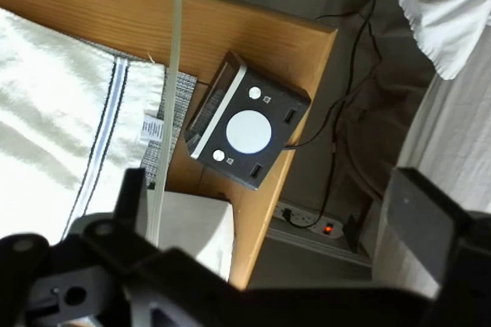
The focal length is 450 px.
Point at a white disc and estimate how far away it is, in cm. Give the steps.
Location: (248, 128)
Edges: (226, 132), (271, 132)
Size in the image = 271 - 226 = 45 px
Actual size ~ 3.9 cm
Distance = focal length * actual size / size in the image = 450 * 3.9 / 45 = 39.0 cm
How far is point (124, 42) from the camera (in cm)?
46.0
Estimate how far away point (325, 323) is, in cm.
8.6
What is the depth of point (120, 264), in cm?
10.0
